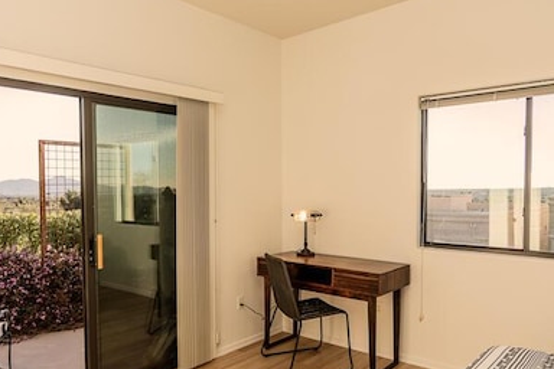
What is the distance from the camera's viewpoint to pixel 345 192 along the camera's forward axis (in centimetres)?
394

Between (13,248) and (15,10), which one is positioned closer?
(15,10)

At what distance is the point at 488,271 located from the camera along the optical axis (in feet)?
10.5

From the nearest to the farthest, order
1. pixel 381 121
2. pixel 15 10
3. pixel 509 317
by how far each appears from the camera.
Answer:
1. pixel 15 10
2. pixel 509 317
3. pixel 381 121

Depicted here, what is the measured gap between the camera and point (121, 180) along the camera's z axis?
10.3 ft

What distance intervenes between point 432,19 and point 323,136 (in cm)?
127

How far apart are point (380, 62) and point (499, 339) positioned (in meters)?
2.29

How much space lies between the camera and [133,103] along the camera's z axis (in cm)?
319

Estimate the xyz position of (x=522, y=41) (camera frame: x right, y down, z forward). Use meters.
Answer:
(1.65, -0.96, 3.08)

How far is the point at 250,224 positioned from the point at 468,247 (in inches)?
71.7

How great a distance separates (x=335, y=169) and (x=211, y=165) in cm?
111

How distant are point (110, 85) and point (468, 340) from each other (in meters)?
3.11

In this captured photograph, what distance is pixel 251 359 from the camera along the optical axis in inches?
144

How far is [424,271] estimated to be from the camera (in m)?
3.48

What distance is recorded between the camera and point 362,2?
3.58m

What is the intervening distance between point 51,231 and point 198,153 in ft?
6.64

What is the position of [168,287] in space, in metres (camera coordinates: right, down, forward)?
(-0.84, 0.80, 3.42)

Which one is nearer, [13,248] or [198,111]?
[198,111]

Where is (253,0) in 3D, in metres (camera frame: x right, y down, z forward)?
(-0.19, -1.41, 3.51)

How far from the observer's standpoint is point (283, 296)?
337 cm

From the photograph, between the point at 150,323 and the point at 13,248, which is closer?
the point at 150,323

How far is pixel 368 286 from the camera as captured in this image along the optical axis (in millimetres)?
3209

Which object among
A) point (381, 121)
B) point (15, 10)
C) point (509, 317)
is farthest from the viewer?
point (381, 121)
